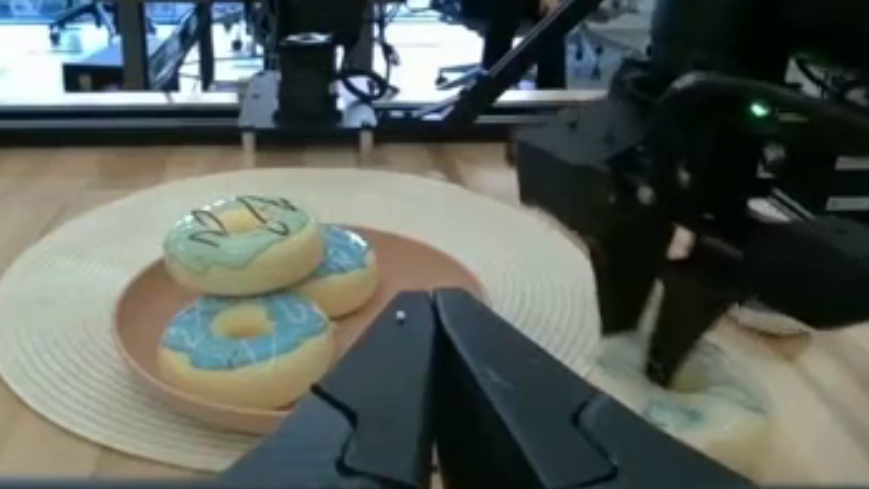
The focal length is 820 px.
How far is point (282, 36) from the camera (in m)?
0.749
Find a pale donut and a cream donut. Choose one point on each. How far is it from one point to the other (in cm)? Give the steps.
Pale donut: pixel (342, 284), depth ≈ 43.9 cm
Cream donut: pixel (242, 247), depth ≈ 40.2 cm
Difference across the image ≈ 5.4 cm
Depth difference = 43.9 - 40.2 = 3.7 cm
Total distance = √(difference across the image² + depth difference²) = √(5.4² + 3.7²) = 6.5 cm
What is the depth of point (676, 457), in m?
0.062
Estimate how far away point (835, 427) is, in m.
0.377
